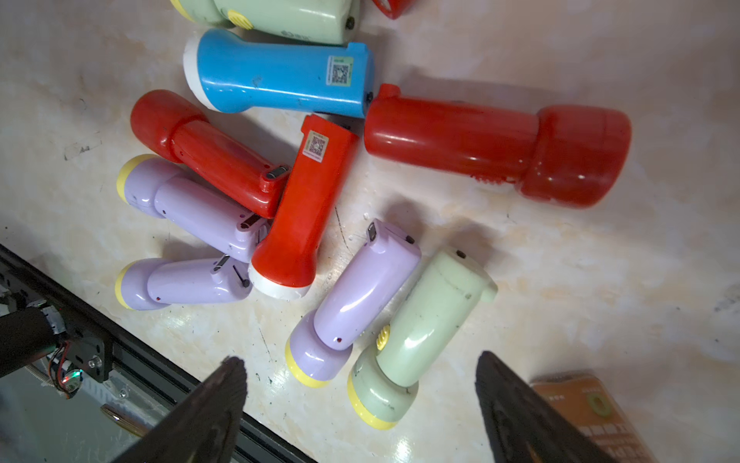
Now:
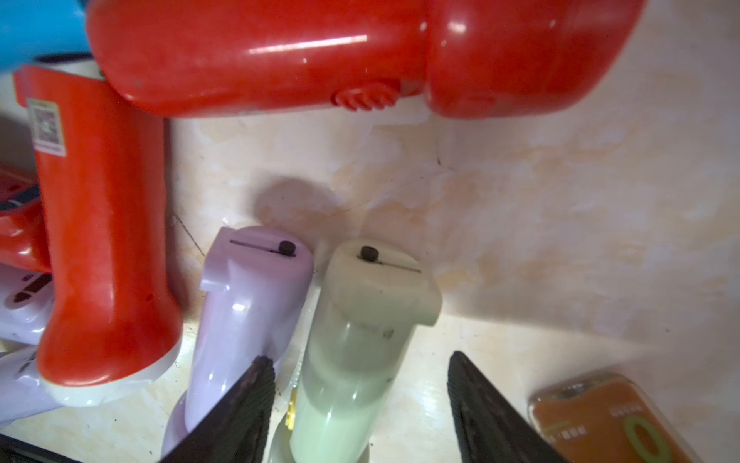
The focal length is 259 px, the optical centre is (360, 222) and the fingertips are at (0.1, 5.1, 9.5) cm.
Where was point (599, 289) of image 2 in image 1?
[588, 315]
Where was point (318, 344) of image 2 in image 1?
[424, 294]
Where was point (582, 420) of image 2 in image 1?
[563, 392]
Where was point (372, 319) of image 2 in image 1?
[462, 286]
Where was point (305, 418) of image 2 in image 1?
[397, 340]
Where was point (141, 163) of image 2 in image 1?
[344, 173]
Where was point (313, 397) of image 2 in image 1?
[410, 326]
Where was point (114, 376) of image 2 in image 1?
[291, 284]
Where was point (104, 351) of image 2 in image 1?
[291, 268]
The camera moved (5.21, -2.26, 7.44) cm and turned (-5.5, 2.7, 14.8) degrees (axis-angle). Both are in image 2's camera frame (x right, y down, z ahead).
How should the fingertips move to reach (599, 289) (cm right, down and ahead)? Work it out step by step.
In image 1: (588, 315)
Lens distortion: small, but non-square pixels can throw off triangulation
Depth ≈ 9.7 cm
Right of the camera = (x − centre x) × depth ÷ focal length = (599 − 360) × 9.7 ÷ 259 = 9.0 cm
Down from the camera = (y − centre y) × depth ÷ focal length = (289 − 222) × 9.7 ÷ 259 = 2.5 cm
From the fingertips = (right, down, depth) − fingertips = (9.0, 2.5, 9.7) − (0.1, 5.1, 9.5) = (8.9, -2.6, 0.2) cm
Between the fingers? no
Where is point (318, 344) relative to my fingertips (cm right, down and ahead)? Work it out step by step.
In image 1: (424, 294)
Lens distortion: small
Without the rotation = (424, 294) rotated by (5.5, -2.7, -14.8) degrees = (423, 251)
Disparity in x = 423 − 318 = 105 px
Pixels from centre = 423 − 360 = 63 px
Depth = (focal length × move right − pixels from centre × move ahead) ÷ disparity = (259 × 5.21 − 63 × 7.44) ÷ 105 = (1349.39 − 468.72) ÷ 105 = 880.67 ÷ 105 = 8.4 cm
Right of the camera ≈ -1.4 cm
Down from the camera ≈ 3.7 cm
From the fingertips = (right, down, depth) − fingertips = (-1.4, 3.7, 8.4) − (0.1, 5.1, 9.5) = (-1.5, -1.4, -1.1) cm
Between the fingers? maybe
